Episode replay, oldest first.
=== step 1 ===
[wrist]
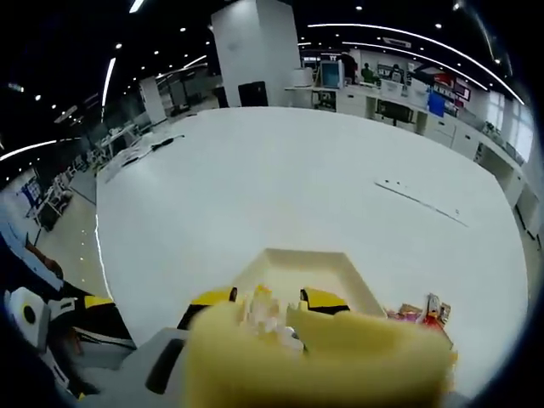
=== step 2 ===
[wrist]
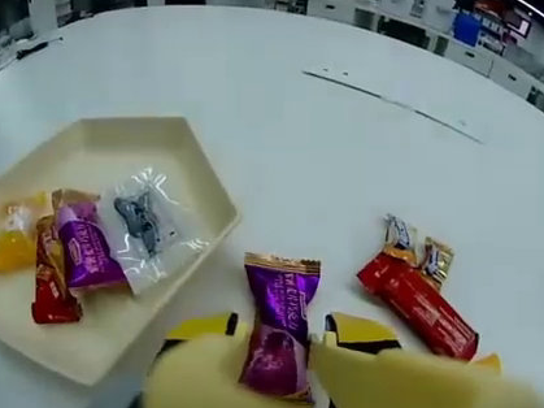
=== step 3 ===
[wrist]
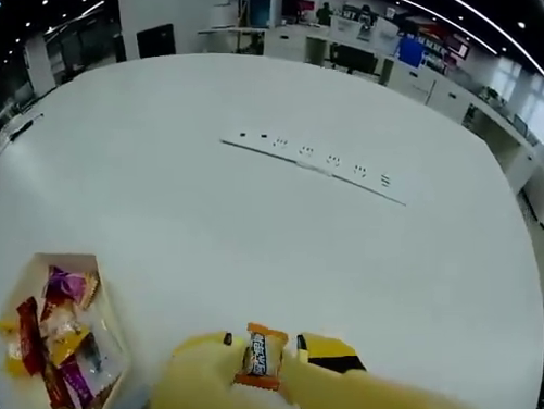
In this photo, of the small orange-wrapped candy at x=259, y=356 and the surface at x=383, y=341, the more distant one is the surface at x=383, y=341.
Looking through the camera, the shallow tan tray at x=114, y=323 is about 14.7 centimetres away.
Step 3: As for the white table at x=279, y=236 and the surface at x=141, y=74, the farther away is the surface at x=141, y=74.
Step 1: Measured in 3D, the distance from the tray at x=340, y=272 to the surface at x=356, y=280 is 2.9 centimetres.
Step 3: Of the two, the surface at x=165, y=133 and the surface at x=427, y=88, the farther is the surface at x=427, y=88.
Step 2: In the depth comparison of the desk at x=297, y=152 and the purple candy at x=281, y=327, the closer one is the purple candy.
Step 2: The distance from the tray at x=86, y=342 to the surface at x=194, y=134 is 15.4 centimetres.
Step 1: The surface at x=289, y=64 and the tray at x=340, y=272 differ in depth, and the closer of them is the tray at x=340, y=272.
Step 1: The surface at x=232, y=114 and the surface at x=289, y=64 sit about 224.0 centimetres from each other.
